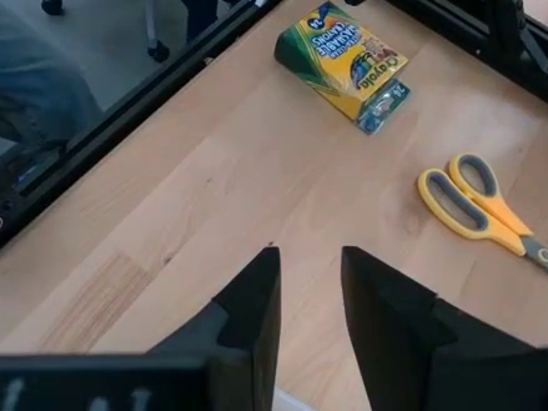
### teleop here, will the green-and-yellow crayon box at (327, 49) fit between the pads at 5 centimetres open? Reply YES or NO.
NO

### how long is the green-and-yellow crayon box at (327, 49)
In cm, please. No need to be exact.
12 centimetres, roughly.

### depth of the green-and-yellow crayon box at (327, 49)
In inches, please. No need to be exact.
14 inches.

